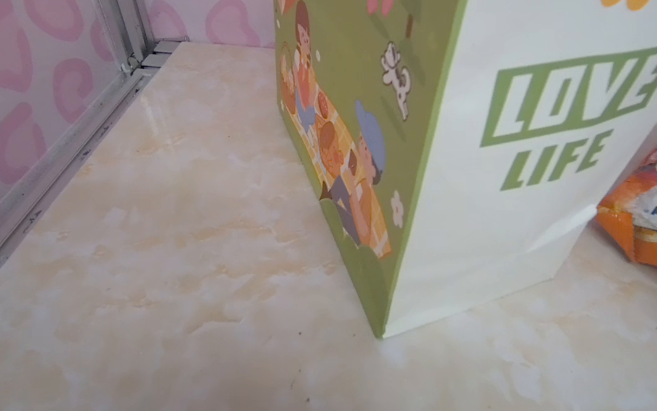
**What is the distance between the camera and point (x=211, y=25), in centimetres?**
About 41.9 cm.

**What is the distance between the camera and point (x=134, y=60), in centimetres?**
About 43.6 cm.

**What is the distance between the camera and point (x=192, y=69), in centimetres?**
About 36.8 cm.

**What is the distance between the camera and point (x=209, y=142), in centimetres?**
About 30.4 cm.

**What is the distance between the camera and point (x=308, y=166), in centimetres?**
About 26.9 cm.

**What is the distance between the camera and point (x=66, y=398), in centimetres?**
About 18.7 cm.

